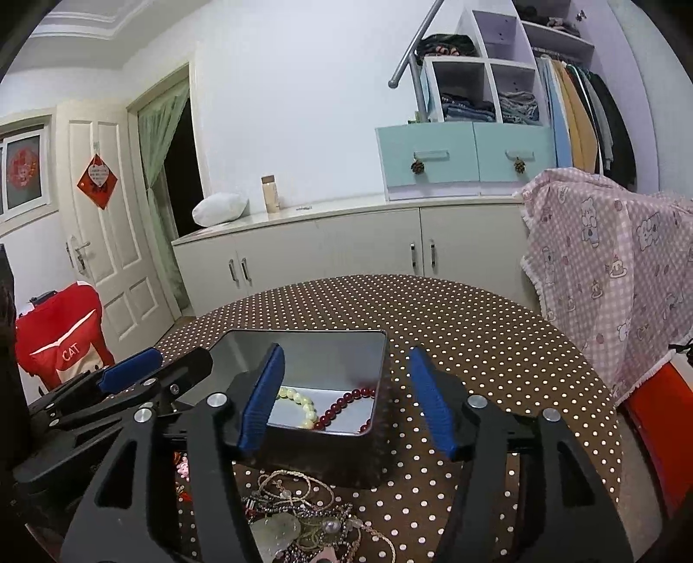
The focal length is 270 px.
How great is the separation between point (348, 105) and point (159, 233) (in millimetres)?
1864

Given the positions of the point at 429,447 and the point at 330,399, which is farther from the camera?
the point at 330,399

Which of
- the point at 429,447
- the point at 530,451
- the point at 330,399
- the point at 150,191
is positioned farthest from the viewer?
the point at 150,191

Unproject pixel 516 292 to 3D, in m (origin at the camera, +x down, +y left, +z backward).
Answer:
(0.039, -0.678, -0.910)

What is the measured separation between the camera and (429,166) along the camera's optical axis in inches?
35.30

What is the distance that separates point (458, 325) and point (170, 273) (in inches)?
97.01

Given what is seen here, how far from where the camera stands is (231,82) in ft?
3.901

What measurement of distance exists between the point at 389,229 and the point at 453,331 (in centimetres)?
68.8

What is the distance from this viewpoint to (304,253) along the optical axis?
1.019 m

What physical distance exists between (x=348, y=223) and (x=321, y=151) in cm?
60.6

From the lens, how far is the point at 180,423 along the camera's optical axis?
6.4 cm

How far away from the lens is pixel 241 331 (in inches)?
8.70

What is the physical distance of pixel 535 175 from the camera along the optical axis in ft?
2.612

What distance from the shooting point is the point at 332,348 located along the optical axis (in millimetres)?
206

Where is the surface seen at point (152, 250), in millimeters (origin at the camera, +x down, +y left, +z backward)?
(-269, 1638, -1827)

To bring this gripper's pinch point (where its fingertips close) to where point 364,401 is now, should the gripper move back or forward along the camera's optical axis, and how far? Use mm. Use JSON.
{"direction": "forward", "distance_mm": 80}

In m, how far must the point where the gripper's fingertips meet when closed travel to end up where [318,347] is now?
0.084

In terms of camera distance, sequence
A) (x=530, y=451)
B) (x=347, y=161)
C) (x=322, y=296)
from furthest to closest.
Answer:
(x=347, y=161) → (x=322, y=296) → (x=530, y=451)

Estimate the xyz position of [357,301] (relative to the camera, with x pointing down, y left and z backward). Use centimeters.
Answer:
(2.7, -1.8, -39.1)

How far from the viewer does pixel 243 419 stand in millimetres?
67

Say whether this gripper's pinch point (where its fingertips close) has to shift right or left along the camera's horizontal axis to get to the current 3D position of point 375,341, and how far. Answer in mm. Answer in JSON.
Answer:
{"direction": "right", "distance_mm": 21}

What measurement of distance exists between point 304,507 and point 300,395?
4.07 inches

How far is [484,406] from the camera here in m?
0.069

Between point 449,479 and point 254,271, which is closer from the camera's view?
point 449,479

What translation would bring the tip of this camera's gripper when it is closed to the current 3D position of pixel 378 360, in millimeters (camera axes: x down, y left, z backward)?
(23, -25, -72)

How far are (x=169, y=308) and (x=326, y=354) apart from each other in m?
2.357
